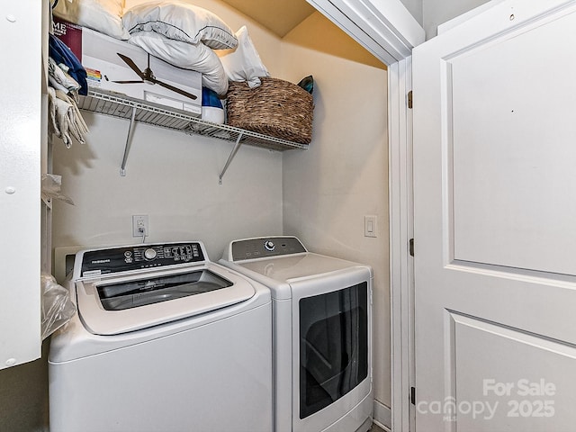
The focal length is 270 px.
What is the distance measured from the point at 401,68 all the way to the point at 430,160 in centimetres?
55

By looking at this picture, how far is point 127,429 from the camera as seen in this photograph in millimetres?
784

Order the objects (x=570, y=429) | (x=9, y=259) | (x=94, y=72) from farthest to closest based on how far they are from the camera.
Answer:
(x=94, y=72) → (x=570, y=429) → (x=9, y=259)

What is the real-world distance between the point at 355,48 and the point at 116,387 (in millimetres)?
2049

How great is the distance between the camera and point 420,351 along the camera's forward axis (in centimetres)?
131

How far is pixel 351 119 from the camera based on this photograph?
1755 millimetres

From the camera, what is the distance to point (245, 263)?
5.32ft

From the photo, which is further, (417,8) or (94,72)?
(417,8)

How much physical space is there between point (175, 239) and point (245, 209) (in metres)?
0.55

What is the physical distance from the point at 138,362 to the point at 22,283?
0.40 metres

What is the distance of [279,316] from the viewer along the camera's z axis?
1.14m

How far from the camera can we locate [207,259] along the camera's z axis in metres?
1.56

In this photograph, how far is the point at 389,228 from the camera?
1.51m

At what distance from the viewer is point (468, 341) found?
1149mm

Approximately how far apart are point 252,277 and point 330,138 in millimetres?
1126

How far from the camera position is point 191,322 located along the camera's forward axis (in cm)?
90

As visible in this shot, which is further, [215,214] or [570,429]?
[215,214]

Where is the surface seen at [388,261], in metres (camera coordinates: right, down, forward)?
(0.58, 0.26, 1.55)

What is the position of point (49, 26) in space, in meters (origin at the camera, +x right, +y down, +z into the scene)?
(-0.83, -0.66, 0.94)

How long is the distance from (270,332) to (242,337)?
0.15 metres

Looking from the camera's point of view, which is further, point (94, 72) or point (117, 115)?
point (117, 115)

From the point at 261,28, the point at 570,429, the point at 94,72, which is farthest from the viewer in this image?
the point at 261,28

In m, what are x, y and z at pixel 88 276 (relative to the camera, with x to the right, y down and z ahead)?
(-0.91, 0.28, 1.22)
